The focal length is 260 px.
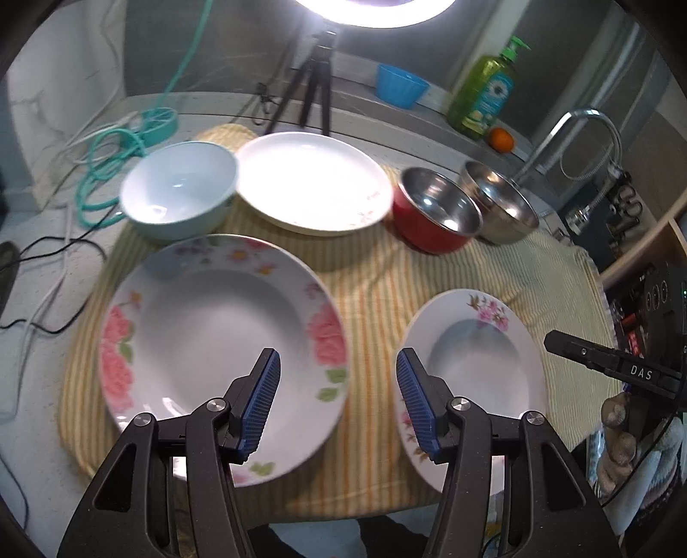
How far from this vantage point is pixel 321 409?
0.156 metres

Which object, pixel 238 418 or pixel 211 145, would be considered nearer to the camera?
pixel 238 418

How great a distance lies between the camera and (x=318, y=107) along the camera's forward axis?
0.412m

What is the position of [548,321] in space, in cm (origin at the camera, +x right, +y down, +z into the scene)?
(32.5, 5.7, 31.3)

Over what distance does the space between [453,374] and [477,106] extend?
0.515 metres

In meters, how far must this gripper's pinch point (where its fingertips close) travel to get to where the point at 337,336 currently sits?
0.050

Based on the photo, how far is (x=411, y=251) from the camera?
0.923 ft

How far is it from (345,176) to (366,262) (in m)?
0.129

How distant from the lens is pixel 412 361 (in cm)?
10.3

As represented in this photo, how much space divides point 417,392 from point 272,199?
0.244m

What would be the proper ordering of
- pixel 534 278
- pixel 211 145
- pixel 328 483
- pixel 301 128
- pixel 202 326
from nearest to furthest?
pixel 328 483
pixel 202 326
pixel 211 145
pixel 534 278
pixel 301 128

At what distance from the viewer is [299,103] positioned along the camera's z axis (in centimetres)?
39.8

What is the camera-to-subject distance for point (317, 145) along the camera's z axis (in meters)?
0.310

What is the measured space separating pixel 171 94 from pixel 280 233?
440 millimetres

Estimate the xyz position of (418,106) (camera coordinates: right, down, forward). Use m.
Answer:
(0.181, -0.405, 0.479)

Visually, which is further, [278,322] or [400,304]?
[400,304]

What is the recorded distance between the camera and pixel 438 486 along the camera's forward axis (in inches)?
5.62

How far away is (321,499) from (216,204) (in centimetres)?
22.9

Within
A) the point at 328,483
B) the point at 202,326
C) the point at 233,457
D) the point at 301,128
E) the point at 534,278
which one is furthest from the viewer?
the point at 301,128

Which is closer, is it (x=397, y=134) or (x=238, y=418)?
(x=238, y=418)

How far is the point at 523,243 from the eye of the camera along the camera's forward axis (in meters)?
0.392

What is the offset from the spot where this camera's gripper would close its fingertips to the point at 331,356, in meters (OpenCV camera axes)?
(-0.005, 0.014, 0.045)

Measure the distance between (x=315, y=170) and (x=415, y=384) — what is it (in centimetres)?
29.6

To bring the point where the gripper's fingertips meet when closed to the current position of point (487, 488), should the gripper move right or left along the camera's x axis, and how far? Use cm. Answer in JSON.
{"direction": "right", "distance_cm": 3.5}

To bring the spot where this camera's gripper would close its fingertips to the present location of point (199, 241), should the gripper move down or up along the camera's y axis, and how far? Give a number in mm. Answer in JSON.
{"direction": "up", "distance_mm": 69}

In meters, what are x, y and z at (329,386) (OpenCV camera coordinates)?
(-0.006, 0.067, 0.165)

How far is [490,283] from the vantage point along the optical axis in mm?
302
